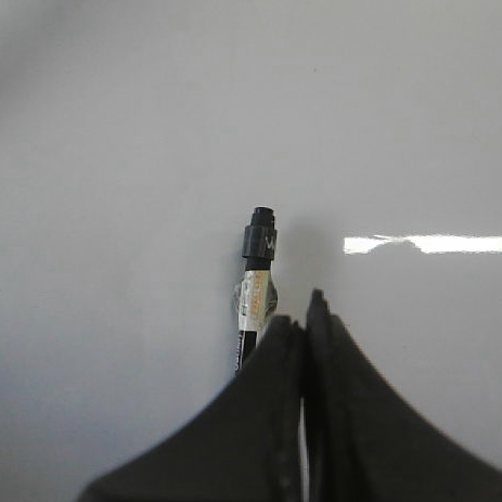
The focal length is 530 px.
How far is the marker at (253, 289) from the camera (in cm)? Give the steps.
Actual size ≈ 2.5 cm
Edges: (240, 289), (276, 291)
Size in pixels = √((276 - 240)² + (291 - 289)²) = 36 px
Depth = focal length · actual size / size in pixels = 530 · 2.5 / 36 = 36.8 cm
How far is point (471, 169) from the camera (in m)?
0.38
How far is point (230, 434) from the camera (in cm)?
7.2
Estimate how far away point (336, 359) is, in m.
0.10
